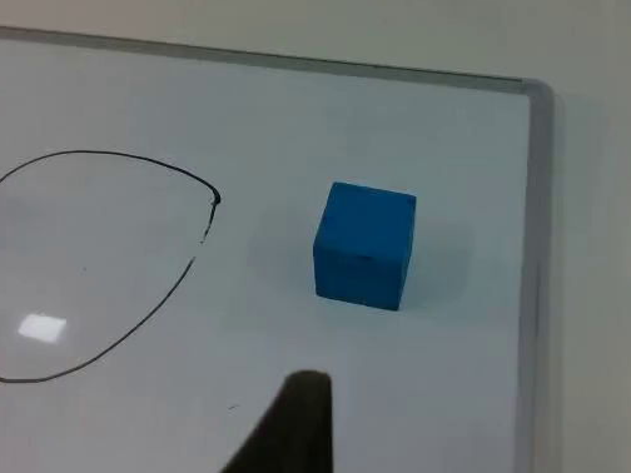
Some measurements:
Compute the depth of the blue cube near (364, 234) in camera coordinates. Answer in a sentence.

The blue cube near (364, 234) appears at a camera distance of 42.1 cm.

In the real world, how wide is the blue cube near (364, 234)? Answer in a sentence.

The real-world width of the blue cube near (364, 234) is close to 5.2 cm.

How far off is the whiteboard near (82, 239) from whoever took this picture? Answer in a sentence.

The estimated depth of the whiteboard near (82, 239) from the camera is 48.2 cm.

